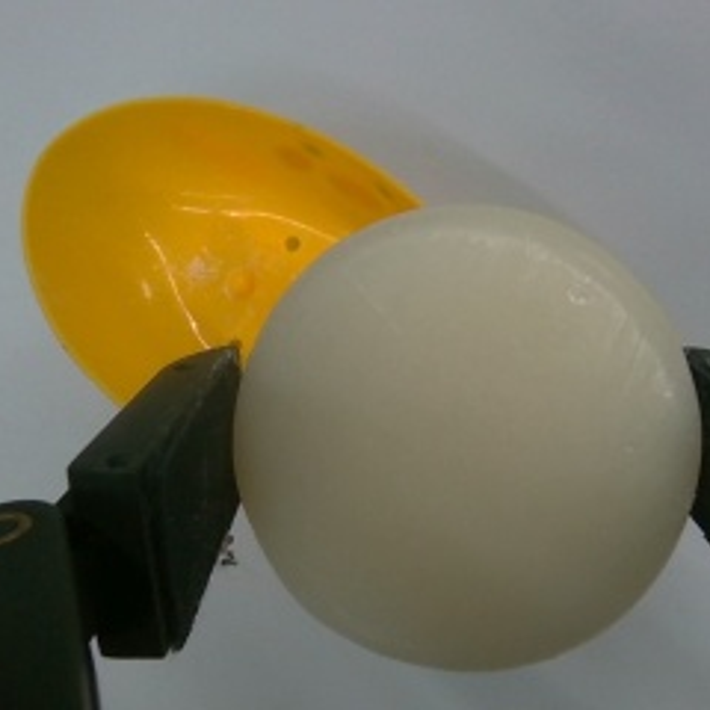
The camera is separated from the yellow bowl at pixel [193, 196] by 17.1 centimetres.
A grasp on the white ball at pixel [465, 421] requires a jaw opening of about 6.3 centimetres.
